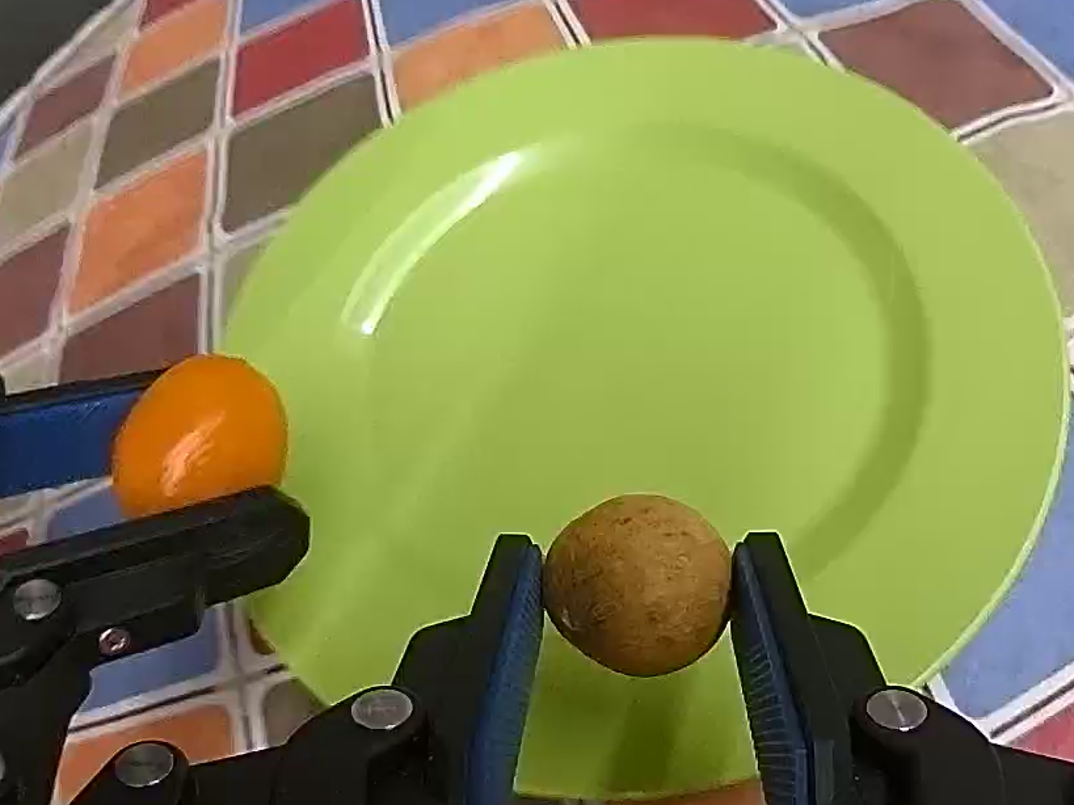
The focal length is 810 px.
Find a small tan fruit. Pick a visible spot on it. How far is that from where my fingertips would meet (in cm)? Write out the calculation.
Where the fingertips would meet: at (643, 563), depth ≈ 12.9 cm
Small tan fruit: at (635, 581), depth ≈ 11.0 cm
Forward = object depth − fingertip depth = 11.0 − 12.9 = -1.9 cm
Right of the fingertips ≈ -0.1 cm
Down from the fingertips ≈ -0.3 cm
Distance = √(forward² + right² + down²) = √((-1.9)² + (-0.1)² + (-0.3)²) = 1.9 cm
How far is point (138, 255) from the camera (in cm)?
26.8
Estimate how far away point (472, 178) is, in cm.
24.2
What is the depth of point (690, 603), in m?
0.110
